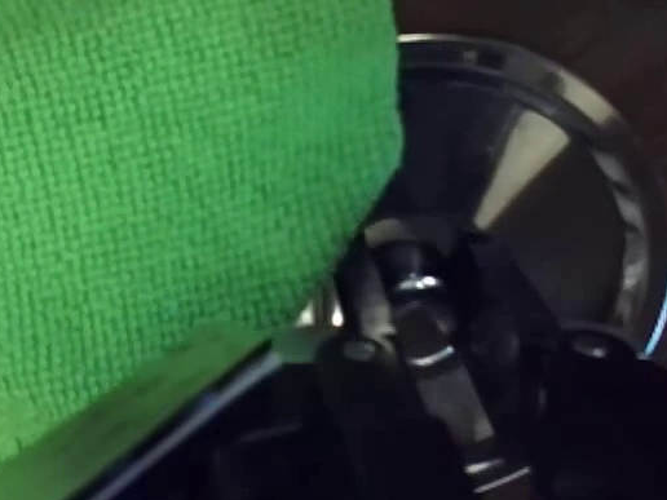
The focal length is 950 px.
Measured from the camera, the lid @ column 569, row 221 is 0.176 meters away.
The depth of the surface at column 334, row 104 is 0.157 meters.
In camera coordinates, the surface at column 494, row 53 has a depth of 0.161 meters.
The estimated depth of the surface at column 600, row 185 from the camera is 0.174 meters.
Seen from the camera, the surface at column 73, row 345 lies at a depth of 0.167 meters.
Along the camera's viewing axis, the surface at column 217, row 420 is 0.114 meters out.
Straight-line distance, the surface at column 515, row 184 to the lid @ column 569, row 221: 0.013 meters.
